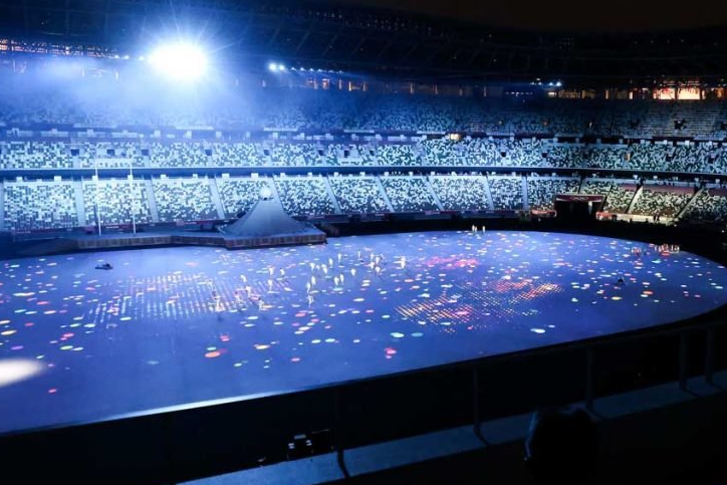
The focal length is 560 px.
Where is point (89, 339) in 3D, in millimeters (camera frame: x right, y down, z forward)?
(-7951, 2833, 15877)

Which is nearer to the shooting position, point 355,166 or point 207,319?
point 207,319

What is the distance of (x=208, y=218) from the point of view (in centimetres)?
4239

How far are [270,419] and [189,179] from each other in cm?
3830

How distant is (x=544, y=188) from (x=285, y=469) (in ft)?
178

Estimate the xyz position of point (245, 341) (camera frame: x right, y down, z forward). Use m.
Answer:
(-3.37, 2.84, 15.87)

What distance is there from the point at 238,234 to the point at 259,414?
85.4 ft

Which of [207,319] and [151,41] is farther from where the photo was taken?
[151,41]

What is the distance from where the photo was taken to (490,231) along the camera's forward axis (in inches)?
1623

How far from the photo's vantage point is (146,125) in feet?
156

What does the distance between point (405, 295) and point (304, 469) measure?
17.9 m

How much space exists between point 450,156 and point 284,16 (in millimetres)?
23303

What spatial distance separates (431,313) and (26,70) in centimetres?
4461

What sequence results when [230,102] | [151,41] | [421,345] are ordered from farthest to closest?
[230,102], [151,41], [421,345]

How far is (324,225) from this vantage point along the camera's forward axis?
134 feet

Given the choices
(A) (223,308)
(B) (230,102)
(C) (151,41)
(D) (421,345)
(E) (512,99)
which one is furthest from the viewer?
(E) (512,99)

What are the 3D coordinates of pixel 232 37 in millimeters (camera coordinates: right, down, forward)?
(-10409, -16239, 43996)

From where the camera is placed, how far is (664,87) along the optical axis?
61795mm

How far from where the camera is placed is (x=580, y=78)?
59.9 m

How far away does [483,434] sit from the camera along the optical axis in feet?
13.9

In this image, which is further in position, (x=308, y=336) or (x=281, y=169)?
(x=281, y=169)

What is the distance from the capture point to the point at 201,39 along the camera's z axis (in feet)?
146

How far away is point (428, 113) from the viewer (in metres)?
60.8
